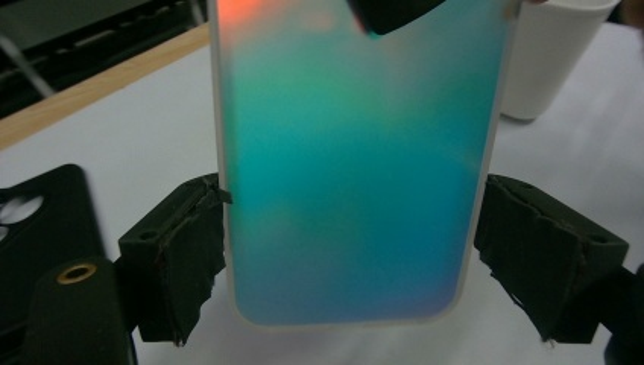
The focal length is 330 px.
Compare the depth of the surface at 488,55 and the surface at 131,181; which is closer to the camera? The surface at 488,55.
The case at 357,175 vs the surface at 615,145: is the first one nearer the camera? Yes.
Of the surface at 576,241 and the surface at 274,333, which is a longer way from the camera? The surface at 274,333.
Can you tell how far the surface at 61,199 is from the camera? 9.5 in.
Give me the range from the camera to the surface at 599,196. 8.8 in.
